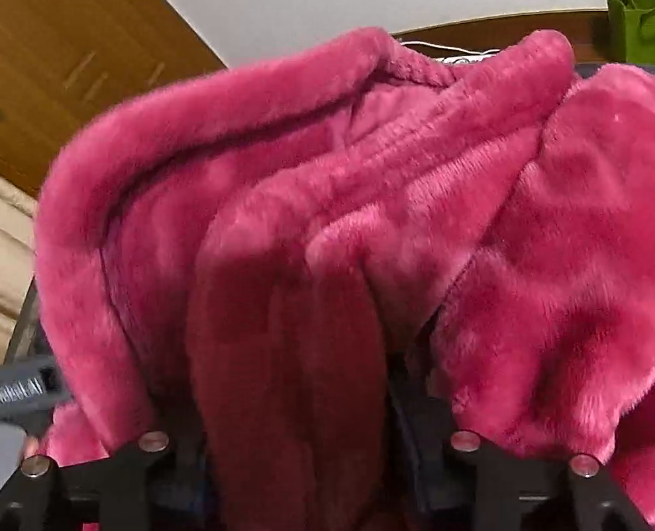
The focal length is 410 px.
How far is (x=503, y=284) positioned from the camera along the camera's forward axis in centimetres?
10.0

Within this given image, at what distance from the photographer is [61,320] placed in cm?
8.4

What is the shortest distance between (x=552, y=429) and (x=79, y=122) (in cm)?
134.7

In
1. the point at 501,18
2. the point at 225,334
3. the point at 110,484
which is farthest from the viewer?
the point at 501,18

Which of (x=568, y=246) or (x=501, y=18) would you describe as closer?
(x=568, y=246)

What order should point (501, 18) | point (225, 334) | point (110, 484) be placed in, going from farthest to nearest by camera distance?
point (501, 18) → point (225, 334) → point (110, 484)

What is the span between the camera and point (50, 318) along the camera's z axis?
0.084 m

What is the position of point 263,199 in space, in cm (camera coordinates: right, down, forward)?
(-1.5, -1.5, 9.3)

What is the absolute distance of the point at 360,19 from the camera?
119.5cm

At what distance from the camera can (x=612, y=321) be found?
0.085m

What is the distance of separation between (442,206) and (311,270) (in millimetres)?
37

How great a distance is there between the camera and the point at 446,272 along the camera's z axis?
10.2 cm

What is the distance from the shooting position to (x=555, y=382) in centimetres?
9.2

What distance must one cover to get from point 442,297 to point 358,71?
0.214ft

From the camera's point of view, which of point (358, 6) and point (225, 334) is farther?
point (358, 6)

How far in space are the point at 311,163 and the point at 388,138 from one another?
2.1 cm

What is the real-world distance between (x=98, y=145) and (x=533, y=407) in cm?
12.9

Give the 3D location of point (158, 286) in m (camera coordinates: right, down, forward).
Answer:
(-0.043, 0.005, 0.097)

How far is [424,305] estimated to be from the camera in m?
0.103

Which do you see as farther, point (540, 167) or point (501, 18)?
point (501, 18)

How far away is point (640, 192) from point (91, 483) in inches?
5.93

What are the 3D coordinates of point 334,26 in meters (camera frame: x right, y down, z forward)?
(0.032, -0.823, 1.237)

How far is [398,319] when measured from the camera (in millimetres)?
103
